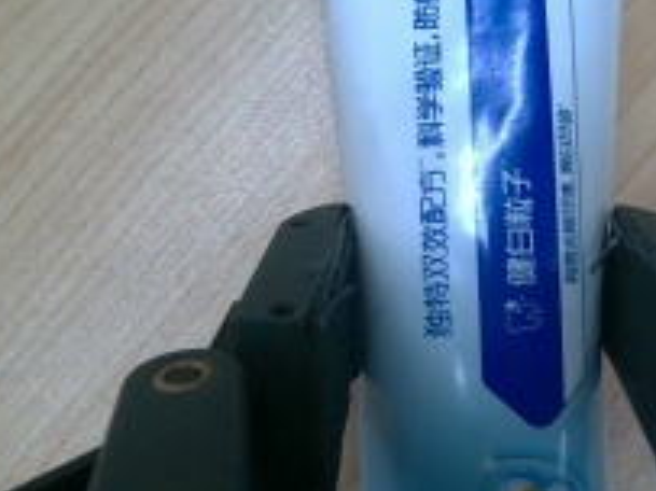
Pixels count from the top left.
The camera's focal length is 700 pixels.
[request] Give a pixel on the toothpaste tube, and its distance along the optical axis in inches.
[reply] (473, 130), 3.4 inches
